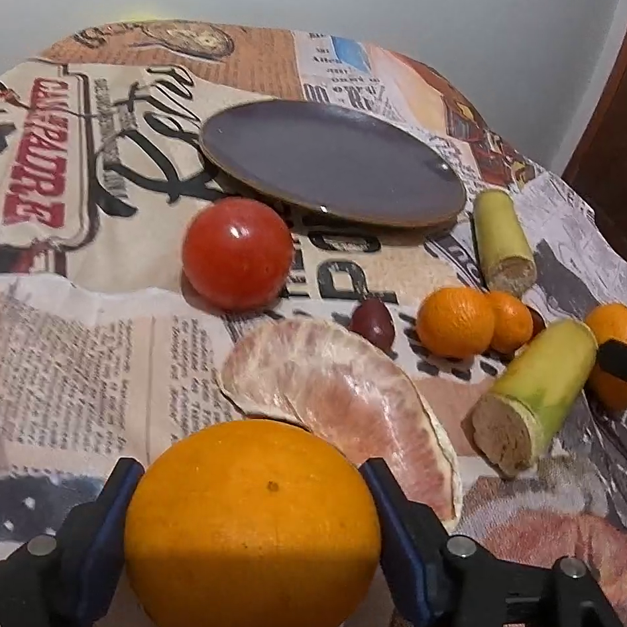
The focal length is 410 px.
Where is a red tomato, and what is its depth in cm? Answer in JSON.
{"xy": [236, 245], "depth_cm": 15.8}
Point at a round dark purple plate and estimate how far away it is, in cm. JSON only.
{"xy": [339, 162], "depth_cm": 27.1}
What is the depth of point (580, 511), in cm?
12.1
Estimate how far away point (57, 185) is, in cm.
21.6
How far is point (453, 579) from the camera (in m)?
0.065
